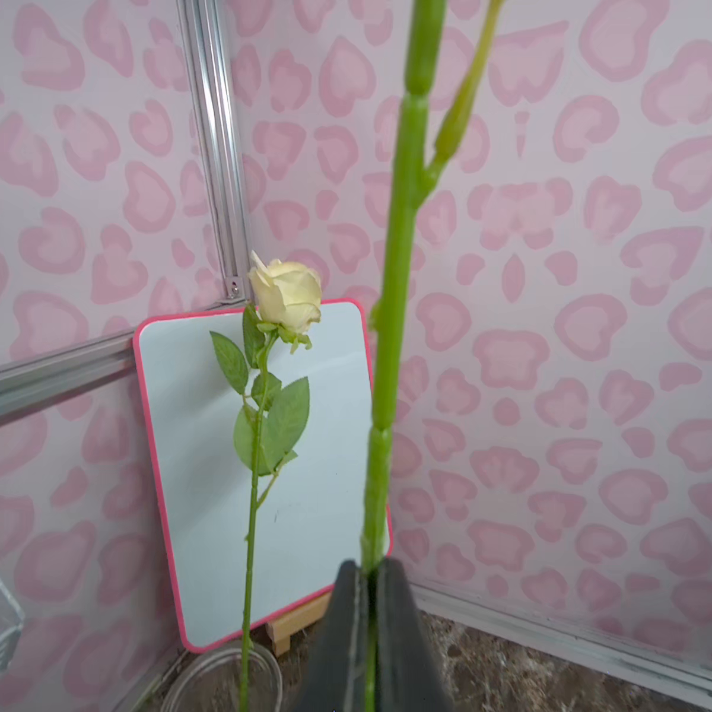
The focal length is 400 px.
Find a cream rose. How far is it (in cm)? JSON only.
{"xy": [286, 285], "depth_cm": 32.4}
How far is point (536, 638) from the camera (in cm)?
49.5
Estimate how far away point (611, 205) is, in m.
0.409
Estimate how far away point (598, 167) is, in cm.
40.4
